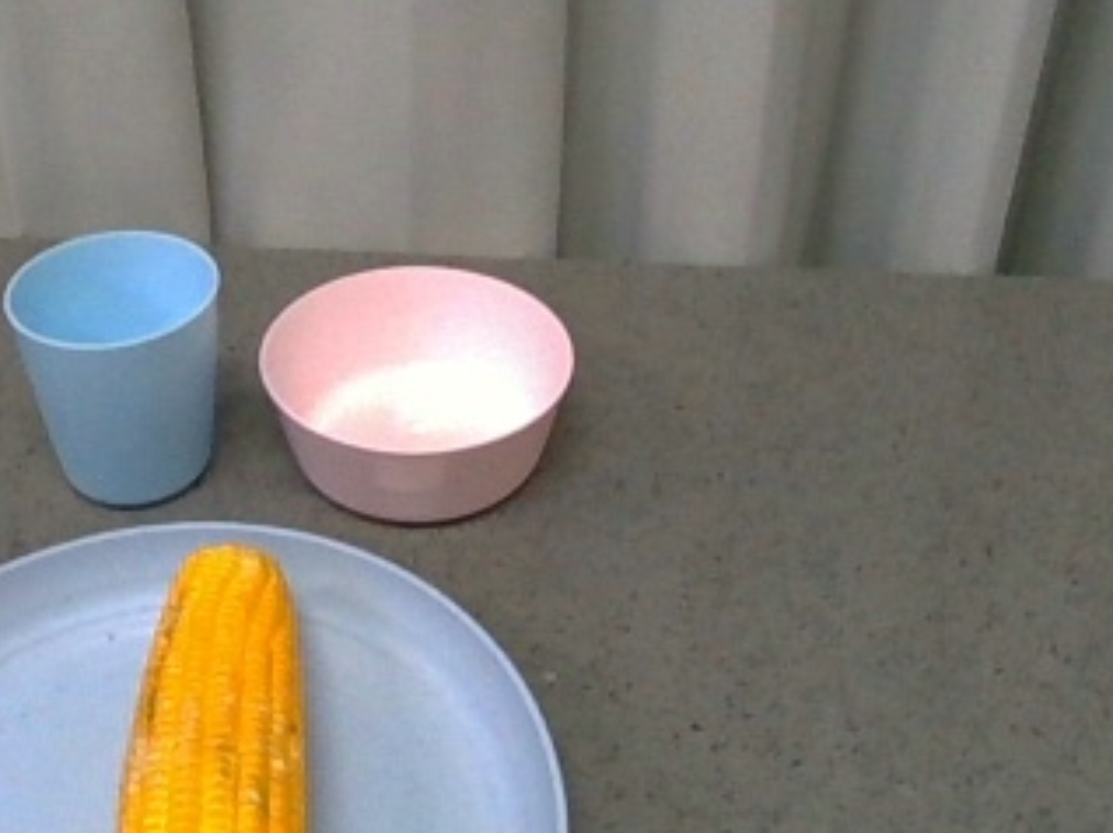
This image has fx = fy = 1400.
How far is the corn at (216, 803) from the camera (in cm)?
36.2
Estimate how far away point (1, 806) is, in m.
0.08
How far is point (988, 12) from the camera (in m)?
0.62
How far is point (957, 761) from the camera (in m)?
0.42
